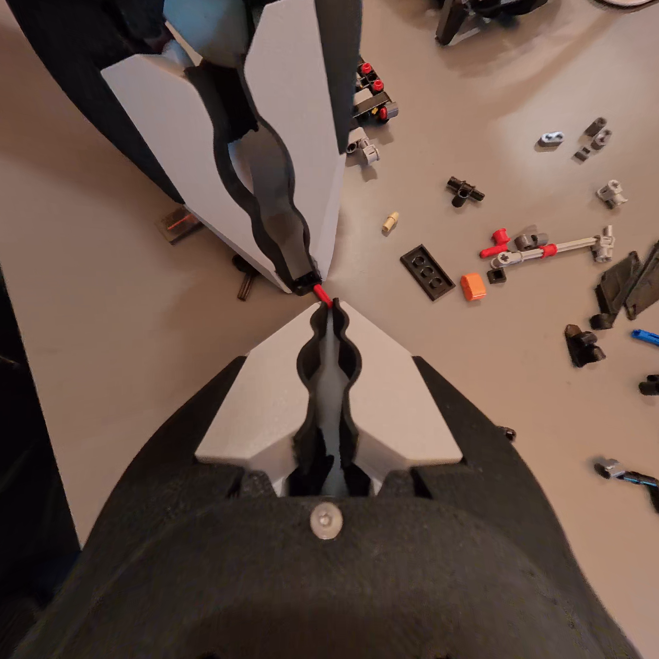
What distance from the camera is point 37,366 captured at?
5.71 inches

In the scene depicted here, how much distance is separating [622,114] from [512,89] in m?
0.08

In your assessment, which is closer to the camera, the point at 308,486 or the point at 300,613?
the point at 300,613

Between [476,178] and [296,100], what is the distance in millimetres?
140

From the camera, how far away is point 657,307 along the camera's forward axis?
160 mm

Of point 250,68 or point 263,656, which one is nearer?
point 263,656

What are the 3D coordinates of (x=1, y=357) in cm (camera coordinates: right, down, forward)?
(-18.4, 1.6, 15.5)

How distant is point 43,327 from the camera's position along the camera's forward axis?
5.91 inches

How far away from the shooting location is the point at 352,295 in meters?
0.16

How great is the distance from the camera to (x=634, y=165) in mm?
183

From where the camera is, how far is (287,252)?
164 mm

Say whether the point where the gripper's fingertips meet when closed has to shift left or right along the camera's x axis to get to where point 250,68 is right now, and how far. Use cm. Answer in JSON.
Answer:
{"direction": "left", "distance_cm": 2.5}

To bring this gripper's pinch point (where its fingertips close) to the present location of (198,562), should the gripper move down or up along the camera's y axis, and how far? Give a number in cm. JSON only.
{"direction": "down", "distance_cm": 5.2}

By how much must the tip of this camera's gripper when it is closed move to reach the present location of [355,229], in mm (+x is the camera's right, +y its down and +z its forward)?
(16, -47, 17)

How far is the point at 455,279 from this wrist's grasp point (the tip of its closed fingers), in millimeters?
76

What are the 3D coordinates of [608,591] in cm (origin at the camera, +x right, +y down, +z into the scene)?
(12.8, 12.0, 12.6)

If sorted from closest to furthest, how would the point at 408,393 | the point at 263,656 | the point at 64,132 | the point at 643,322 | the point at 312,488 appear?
1. the point at 263,656
2. the point at 408,393
3. the point at 312,488
4. the point at 643,322
5. the point at 64,132

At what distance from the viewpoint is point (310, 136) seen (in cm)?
9.8

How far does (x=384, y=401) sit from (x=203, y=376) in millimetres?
107

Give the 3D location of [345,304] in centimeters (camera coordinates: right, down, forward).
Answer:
(0.7, -1.1, 12.5)

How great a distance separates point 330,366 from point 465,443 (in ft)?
0.29

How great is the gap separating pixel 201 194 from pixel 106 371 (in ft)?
0.35

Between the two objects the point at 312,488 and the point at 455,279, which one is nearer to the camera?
the point at 312,488

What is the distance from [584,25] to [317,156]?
285 mm

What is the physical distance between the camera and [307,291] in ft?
0.52

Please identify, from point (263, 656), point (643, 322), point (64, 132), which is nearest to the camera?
point (263, 656)

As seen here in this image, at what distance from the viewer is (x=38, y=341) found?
5.83 inches
